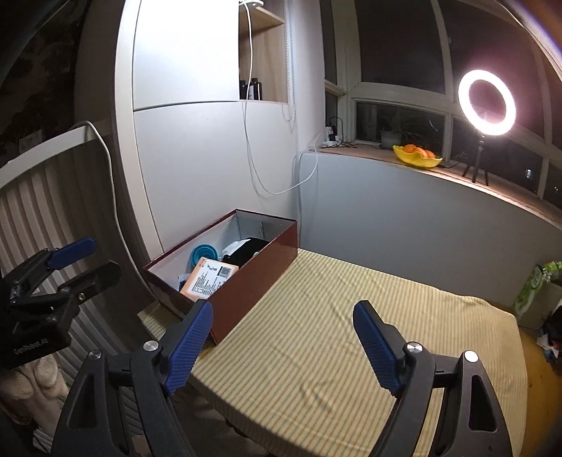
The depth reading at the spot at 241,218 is 59.6 centimetres.
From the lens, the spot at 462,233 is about 59.7 centimetres away.
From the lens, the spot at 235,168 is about 56.9 centimetres away.
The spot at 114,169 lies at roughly 30.8 centimetres from the camera.
